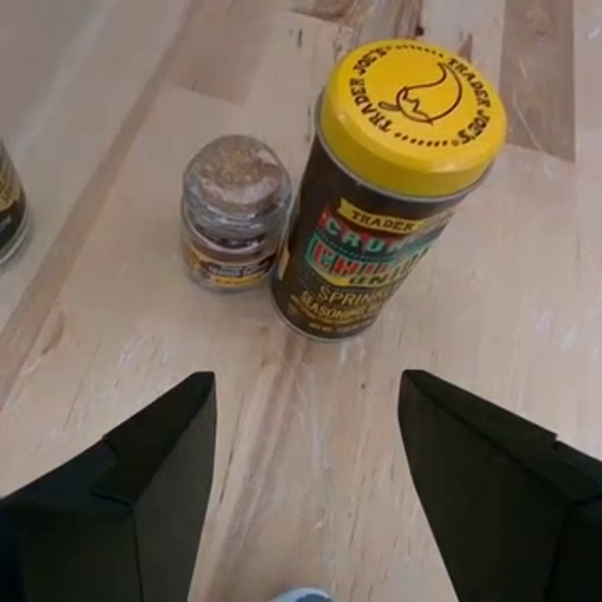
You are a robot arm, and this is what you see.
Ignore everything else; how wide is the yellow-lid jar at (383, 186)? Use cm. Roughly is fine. The real width of the yellow-lid jar at (383, 186) is roughly 4 centimetres.
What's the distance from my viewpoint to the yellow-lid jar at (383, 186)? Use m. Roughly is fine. Seen from the camera, the yellow-lid jar at (383, 186) lies at a depth of 0.14 metres.
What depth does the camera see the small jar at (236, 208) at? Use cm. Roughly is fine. The range from the camera to the small jar at (236, 208) is 19 centimetres.
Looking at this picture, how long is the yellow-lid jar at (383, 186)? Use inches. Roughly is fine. Tip to tip, the yellow-lid jar at (383, 186) measures about 4 inches.
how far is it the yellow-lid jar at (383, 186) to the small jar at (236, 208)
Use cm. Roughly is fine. The small jar at (236, 208) lies at a distance from the yellow-lid jar at (383, 186) of about 6 centimetres.
